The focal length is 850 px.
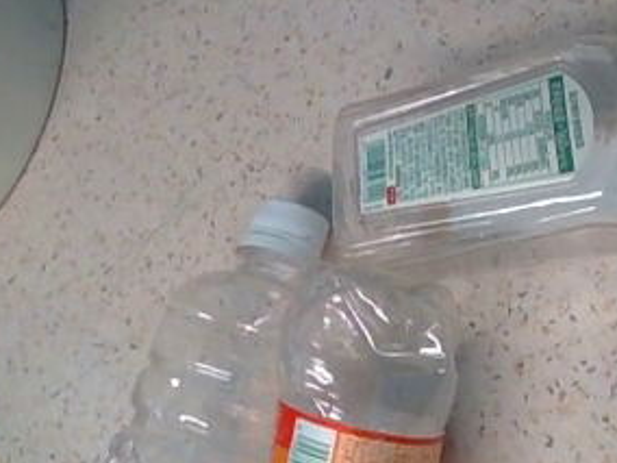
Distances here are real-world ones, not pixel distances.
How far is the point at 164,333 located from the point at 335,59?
137mm

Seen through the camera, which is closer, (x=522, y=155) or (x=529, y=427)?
(x=522, y=155)

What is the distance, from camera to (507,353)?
28.7cm

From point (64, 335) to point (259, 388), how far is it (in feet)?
0.58

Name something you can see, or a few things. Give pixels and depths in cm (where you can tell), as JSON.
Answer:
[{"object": "orange-labelled bottle", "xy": [350, 444], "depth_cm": 25.1}, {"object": "plain clear bottle", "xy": [187, 444]}]

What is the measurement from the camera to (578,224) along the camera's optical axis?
228mm

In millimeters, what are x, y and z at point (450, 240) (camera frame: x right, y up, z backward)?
(42, -2, -250)

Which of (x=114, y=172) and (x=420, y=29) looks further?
(x=114, y=172)

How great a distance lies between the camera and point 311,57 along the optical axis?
14.71 inches

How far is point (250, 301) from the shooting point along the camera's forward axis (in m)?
0.30

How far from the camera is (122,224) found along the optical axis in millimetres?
428

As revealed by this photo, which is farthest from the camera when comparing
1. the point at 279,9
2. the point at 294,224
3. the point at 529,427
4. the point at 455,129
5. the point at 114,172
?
the point at 114,172

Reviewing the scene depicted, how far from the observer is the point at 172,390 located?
0.29 meters

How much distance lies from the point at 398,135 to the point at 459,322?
0.08 meters

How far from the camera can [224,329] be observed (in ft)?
0.98

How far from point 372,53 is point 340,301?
5.21 inches

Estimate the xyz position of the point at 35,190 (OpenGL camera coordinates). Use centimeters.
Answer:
(-14.7, 2.4, -48.1)

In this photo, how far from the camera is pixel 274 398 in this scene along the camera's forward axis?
0.965ft
